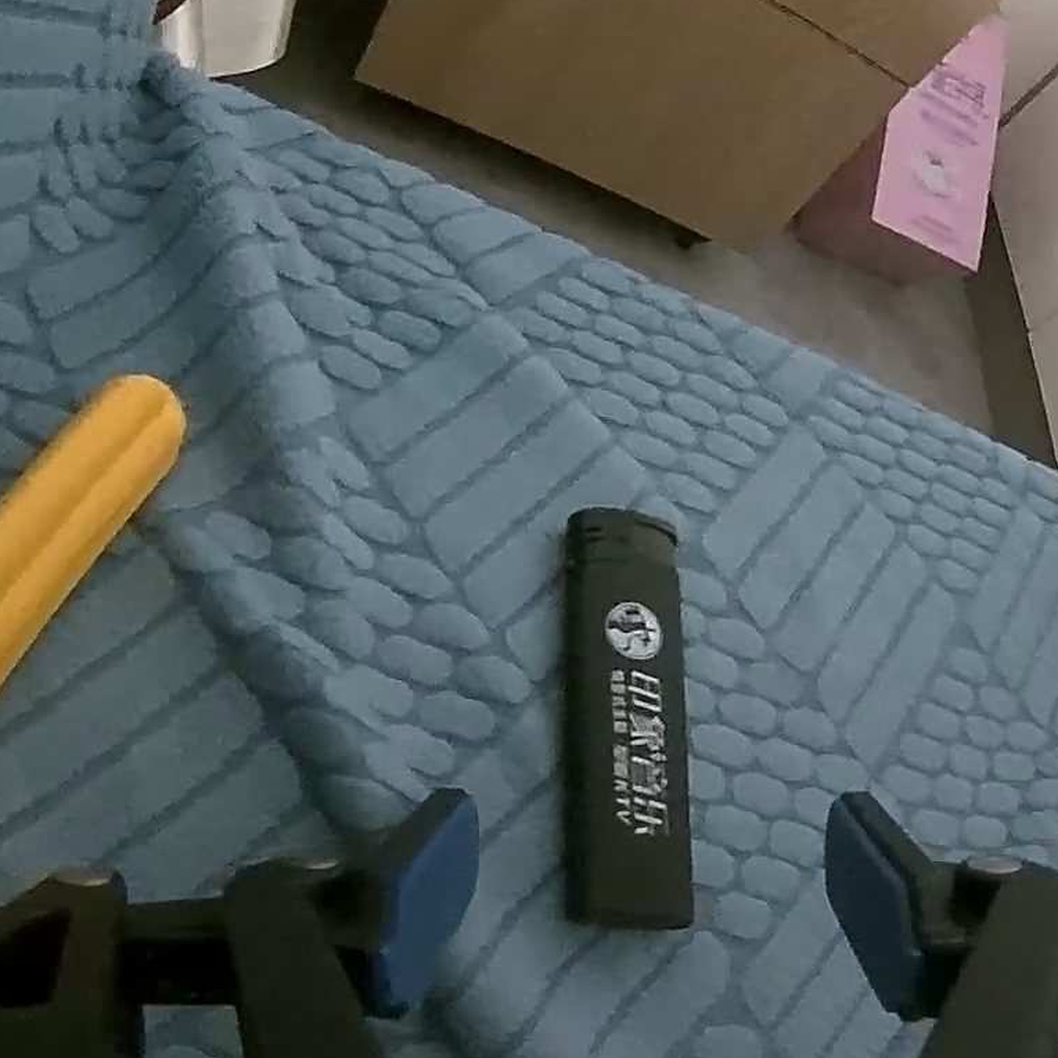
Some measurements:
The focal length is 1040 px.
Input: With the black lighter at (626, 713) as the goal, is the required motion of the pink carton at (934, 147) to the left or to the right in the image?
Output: Left.
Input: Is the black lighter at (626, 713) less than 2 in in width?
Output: Yes.
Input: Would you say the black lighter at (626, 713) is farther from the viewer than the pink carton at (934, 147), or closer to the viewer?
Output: Closer.
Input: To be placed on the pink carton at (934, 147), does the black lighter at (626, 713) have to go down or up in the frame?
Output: Up.
